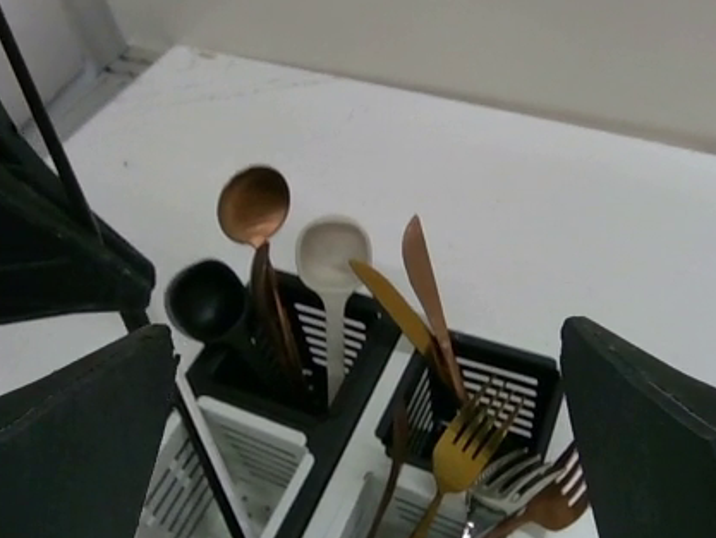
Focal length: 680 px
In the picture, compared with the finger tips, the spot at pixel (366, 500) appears lower.
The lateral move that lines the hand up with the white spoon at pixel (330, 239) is 28mm to the left.
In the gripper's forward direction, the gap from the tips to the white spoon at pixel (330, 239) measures 178mm.
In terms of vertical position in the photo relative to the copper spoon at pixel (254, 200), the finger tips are further down.
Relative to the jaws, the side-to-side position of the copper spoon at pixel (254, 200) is 74mm to the left.
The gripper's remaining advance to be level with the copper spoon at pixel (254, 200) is 203mm.
